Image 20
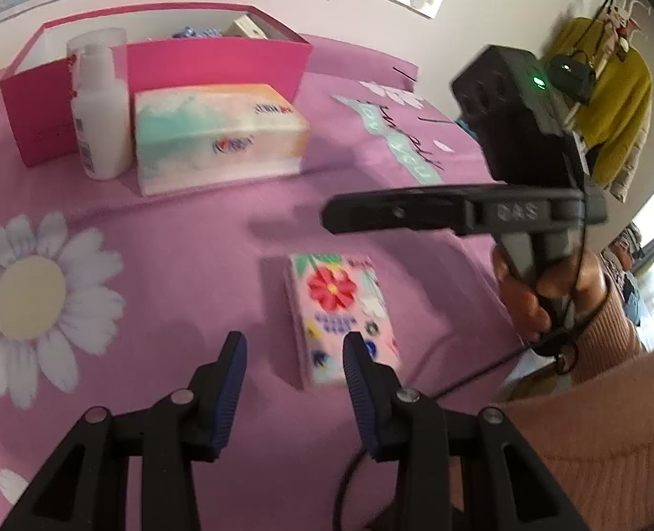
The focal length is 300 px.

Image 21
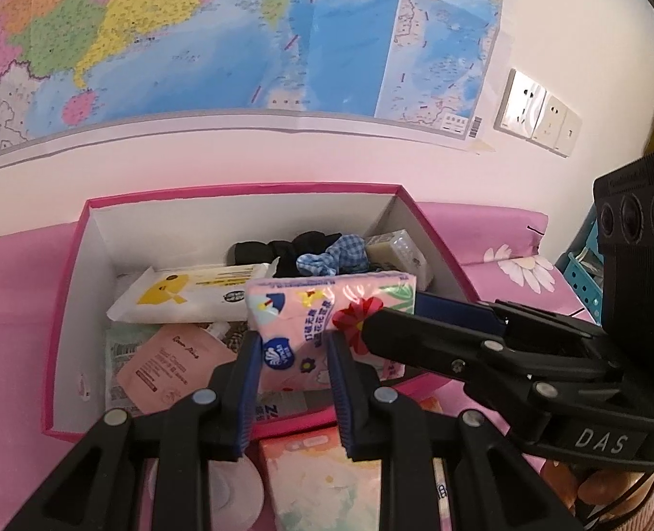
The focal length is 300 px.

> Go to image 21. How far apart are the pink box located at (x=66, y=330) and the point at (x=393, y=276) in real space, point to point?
Approximately 18.2 cm.
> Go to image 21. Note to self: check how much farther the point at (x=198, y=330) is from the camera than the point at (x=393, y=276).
Approximately 5.8 cm.
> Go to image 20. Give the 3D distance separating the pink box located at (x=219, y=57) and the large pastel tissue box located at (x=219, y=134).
Approximately 9.5 cm.
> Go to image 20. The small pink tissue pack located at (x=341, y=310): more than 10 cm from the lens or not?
Yes.
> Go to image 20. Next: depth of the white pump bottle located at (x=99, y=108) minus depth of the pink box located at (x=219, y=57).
Approximately -6.1 cm.
